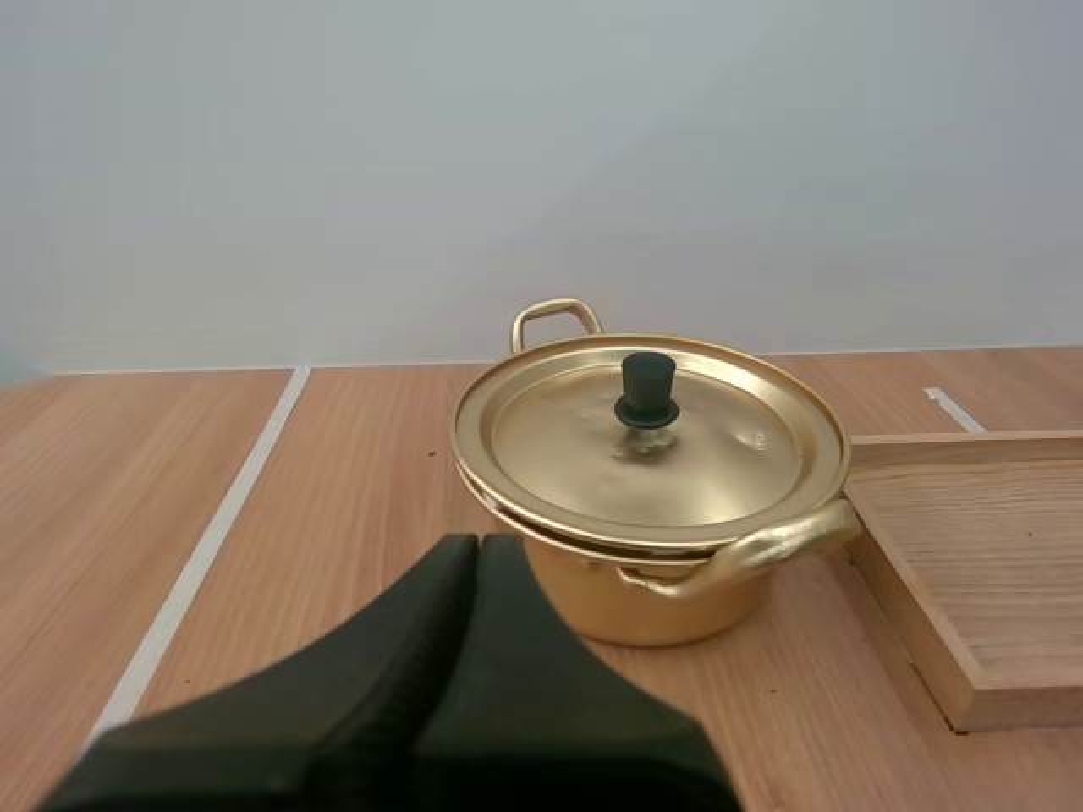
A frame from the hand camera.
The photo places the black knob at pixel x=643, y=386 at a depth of 10.7 inches.
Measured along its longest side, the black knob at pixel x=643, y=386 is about 1.2 inches.
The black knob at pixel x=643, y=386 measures 0.8 inches across.
